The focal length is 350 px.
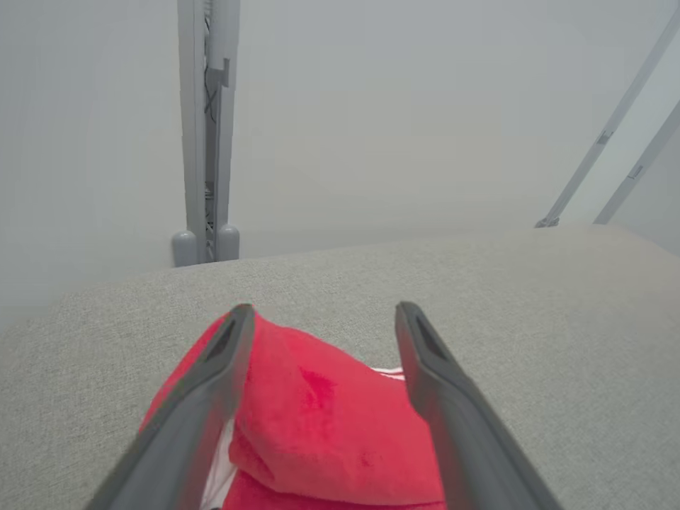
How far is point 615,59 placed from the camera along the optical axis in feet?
2.34

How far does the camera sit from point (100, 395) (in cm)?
18.9

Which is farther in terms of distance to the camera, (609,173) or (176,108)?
(609,173)

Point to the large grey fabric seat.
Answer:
[574, 341]

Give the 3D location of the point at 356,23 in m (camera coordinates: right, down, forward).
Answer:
(0.025, -0.359, 0.542)

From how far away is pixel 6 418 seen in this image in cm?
17.3

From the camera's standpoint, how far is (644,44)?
0.71 m

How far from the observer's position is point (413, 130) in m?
0.68

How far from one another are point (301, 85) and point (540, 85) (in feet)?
1.55

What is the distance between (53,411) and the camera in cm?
17.9

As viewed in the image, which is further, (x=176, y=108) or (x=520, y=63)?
(x=520, y=63)

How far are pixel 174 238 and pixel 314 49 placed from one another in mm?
392

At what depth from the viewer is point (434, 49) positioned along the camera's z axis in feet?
1.95

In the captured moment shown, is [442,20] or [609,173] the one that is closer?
[442,20]

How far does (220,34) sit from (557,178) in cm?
81.2

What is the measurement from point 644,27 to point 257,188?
81.3 centimetres

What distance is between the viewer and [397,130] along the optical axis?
0.68 m

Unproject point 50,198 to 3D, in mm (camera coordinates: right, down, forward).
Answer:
(-409, -80, 464)
